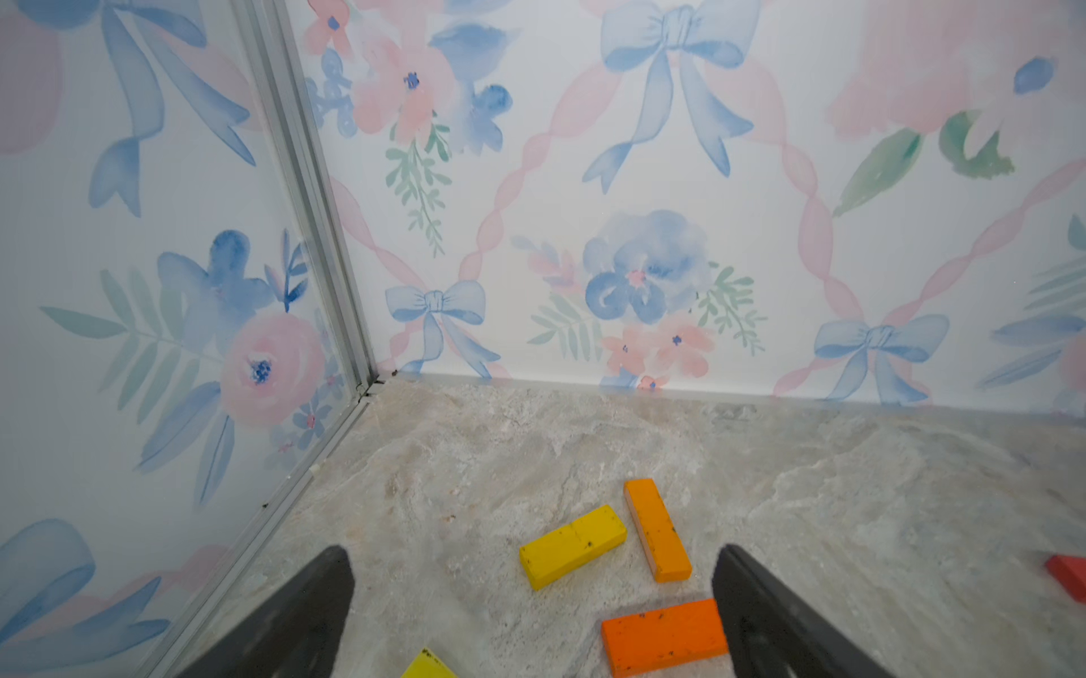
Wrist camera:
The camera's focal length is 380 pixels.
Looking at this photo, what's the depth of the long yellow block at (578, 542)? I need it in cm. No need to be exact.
about 32 cm
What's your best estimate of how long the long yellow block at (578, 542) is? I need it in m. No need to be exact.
about 0.09 m
